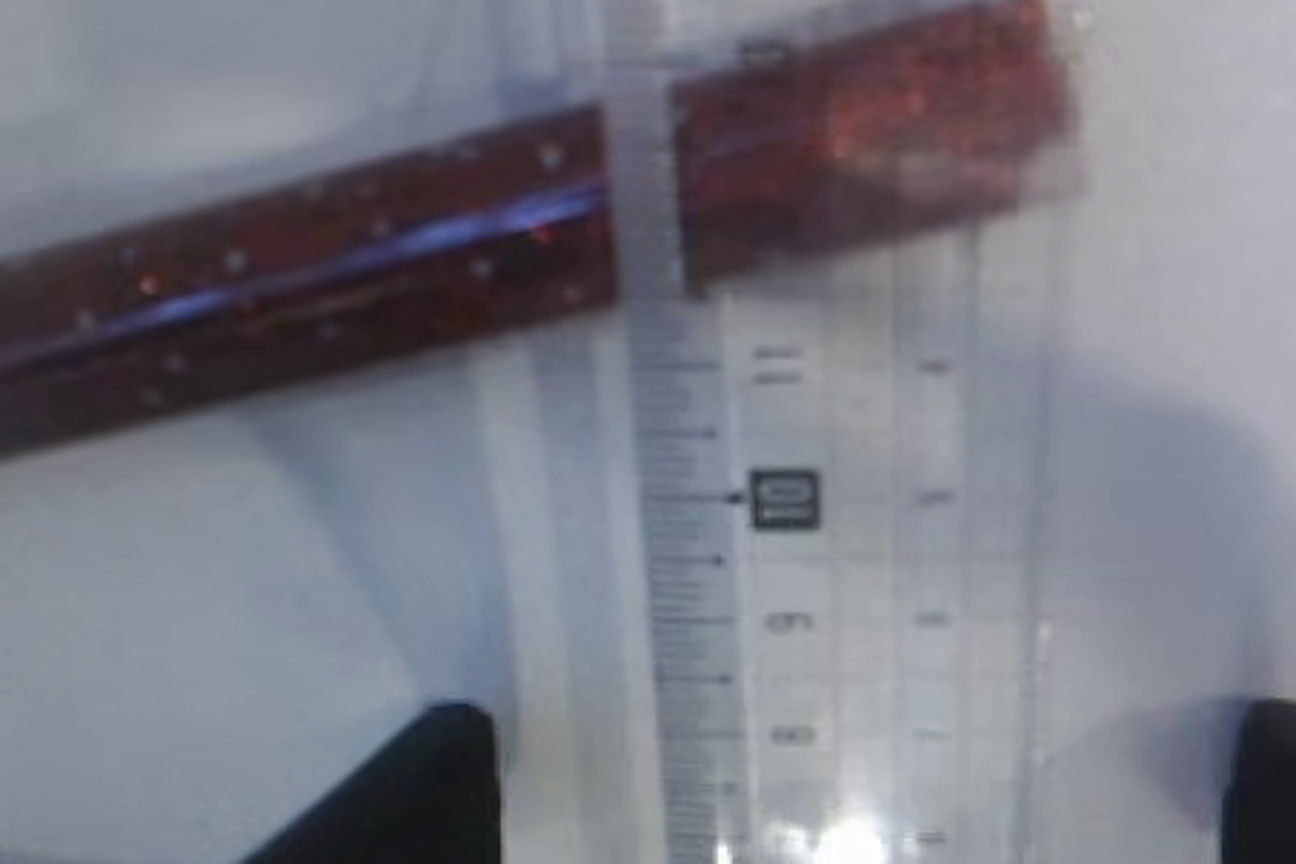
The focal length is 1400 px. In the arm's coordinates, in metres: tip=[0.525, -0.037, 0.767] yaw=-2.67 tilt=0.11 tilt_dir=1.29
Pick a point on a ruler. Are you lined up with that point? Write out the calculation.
Ruler: at (839, 419)
Spot straight below the gripper: (864, 801)
Gap right in the image ≈ -0.002 m
Gap up in the image ≈ 0.037 m
Image right, in the arm's axes = (cos(yaw), sin(yaw)) = (cos(-2.67), sin(-2.67)) = (-0.891, -0.454)
Image up, in the arm's axes = (-sin(yaw), cos(yaw)) = (0.454, -0.891)
Move = gap right × image right + gap up × image up = -0.002 × (-0.891, -0.454) + 0.037 × (0.454, -0.891) = (0.019, -0.032) m
Goal = tip + move = (0.525, -0.037) + (0.019, -0.032) = (0.544, -0.069) m
Length of the move = √(0.019² + (-0.032)²) = 0.037 m
Lined up (within 0.02 m)? 0.037 ≥ 0.02, so no
